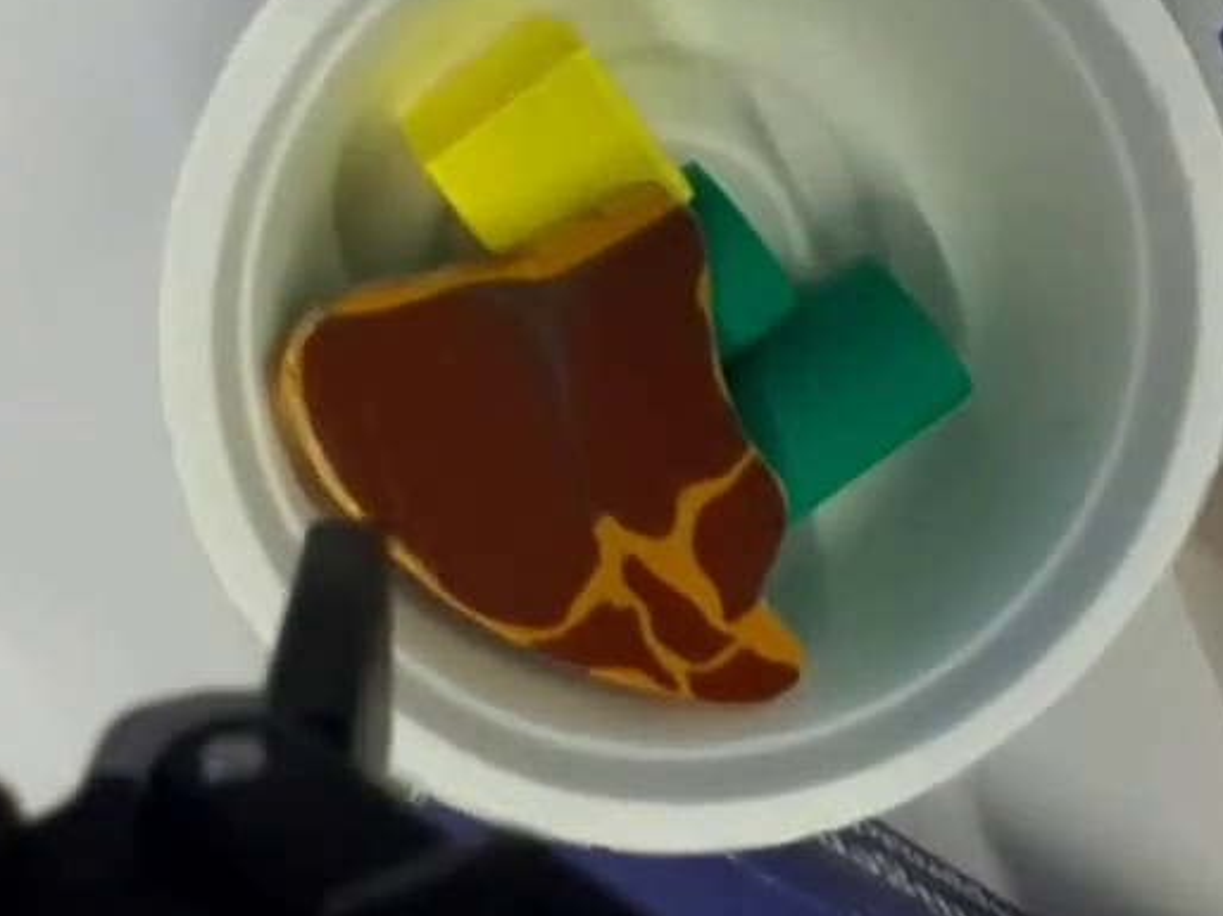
Setting something down next to the yellow block at (529, 136) but not between the green block at (848, 379) and the yellow block at (529, 136), which side of the yellow block at (529, 136) should it go, right or left?
Left.
To slide the green block at (848, 379) toward the yellow block at (529, 136), which way should I push it, right or left, from the camera's view?
Left.
In OpenGL-style texture coordinates with v = 0 at the bottom of the image, which has the greater v, the green block at (848, 379) or the yellow block at (529, 136)?
The yellow block.
Would tapping the white bowl at (879, 29) from the right move it closer to the middle of the image?
Yes.
